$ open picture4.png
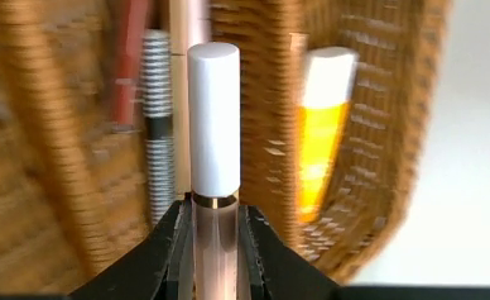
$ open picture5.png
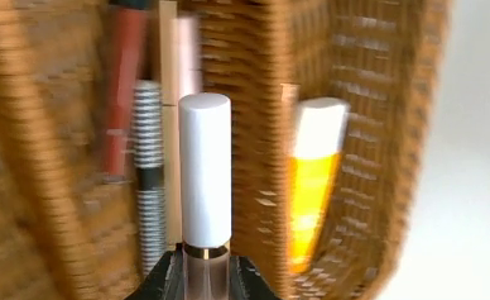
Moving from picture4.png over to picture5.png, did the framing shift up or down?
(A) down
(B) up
B
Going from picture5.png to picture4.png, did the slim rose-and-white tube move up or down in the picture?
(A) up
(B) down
A
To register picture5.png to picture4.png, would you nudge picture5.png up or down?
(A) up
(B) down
A
